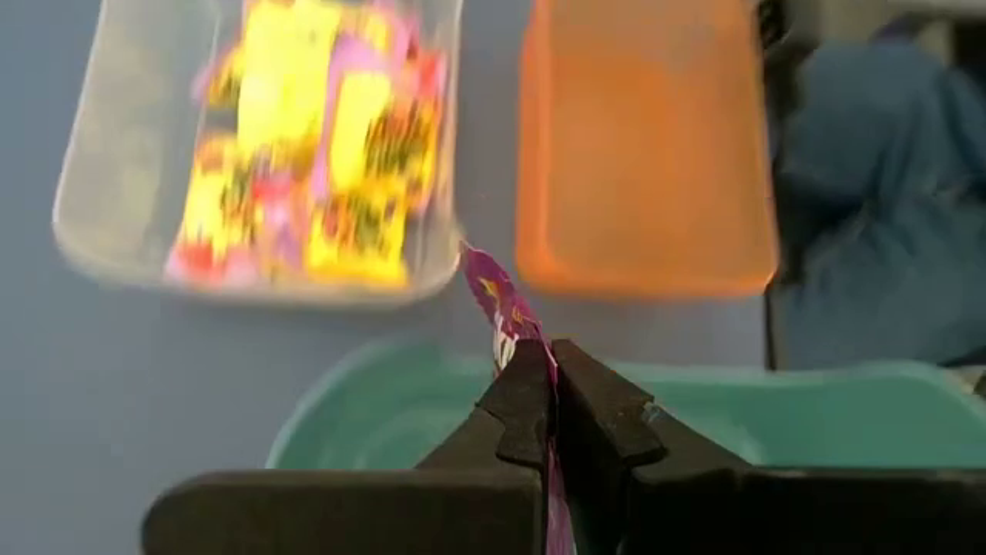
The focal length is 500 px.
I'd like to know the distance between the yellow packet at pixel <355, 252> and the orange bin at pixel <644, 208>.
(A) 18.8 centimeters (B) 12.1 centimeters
A

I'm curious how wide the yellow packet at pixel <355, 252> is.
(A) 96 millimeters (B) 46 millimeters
B

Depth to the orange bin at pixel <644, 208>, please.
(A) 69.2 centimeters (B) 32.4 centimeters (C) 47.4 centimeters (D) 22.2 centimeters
B

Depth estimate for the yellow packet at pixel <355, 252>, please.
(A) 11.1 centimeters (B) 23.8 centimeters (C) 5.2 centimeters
B

